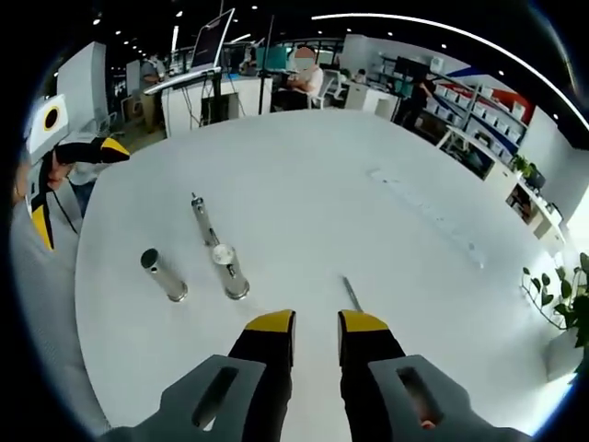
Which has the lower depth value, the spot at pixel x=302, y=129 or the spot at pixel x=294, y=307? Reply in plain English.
Checking the spot at pixel x=302, y=129 against the spot at pixel x=294, y=307, the one with less depth is the spot at pixel x=294, y=307.

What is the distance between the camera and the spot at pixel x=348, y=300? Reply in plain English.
The range from the camera to the spot at pixel x=348, y=300 is 19.0 cm.

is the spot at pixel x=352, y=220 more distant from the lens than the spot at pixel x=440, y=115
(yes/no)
No.

